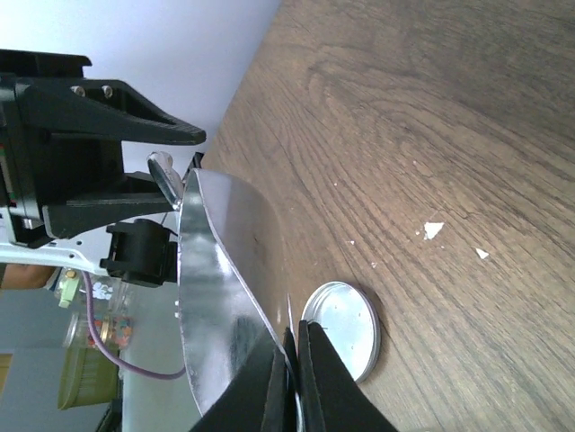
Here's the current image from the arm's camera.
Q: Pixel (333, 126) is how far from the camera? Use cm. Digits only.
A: 38.3
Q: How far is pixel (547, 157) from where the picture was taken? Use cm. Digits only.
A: 20.6
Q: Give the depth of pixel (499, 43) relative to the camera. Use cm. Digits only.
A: 24.7
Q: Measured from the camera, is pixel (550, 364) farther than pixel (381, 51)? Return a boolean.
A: false
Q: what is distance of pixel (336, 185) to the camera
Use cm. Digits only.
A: 35.7
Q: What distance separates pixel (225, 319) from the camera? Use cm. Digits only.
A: 14.8
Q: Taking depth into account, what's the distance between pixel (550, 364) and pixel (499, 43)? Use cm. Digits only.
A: 21.1
